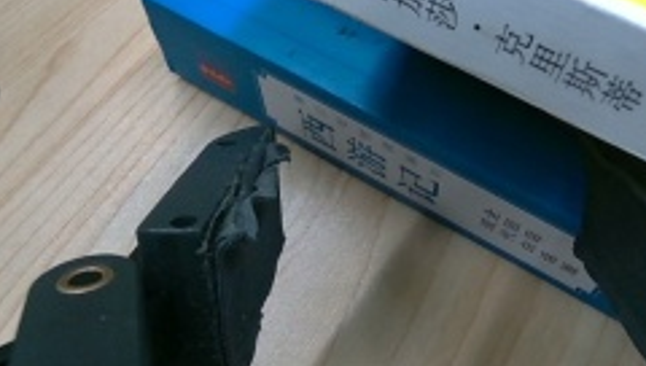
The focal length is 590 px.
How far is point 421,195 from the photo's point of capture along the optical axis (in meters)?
0.129

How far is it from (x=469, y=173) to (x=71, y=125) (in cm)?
10.7

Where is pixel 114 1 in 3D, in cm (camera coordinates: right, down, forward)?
(-6.2, -5.5, 18.4)

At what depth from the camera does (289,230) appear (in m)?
0.139

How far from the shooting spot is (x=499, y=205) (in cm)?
11.3

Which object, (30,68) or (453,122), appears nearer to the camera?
(453,122)

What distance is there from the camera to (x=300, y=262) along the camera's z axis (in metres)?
0.134

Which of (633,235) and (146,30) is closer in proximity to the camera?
(633,235)

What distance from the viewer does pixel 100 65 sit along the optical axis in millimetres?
171

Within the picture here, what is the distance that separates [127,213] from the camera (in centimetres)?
14.6

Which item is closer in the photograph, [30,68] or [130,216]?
[130,216]

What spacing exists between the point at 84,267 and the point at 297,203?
0.071 meters

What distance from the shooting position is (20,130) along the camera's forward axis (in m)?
0.162

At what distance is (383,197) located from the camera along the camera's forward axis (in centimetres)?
14.0

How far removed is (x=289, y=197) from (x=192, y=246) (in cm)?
6.9

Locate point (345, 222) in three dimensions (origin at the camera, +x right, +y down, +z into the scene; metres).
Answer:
(0.006, 0.009, 0.138)

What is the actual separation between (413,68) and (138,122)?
0.077 metres

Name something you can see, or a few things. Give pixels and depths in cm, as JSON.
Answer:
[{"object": "blue book", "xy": [364, 82], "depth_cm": 12.2}]
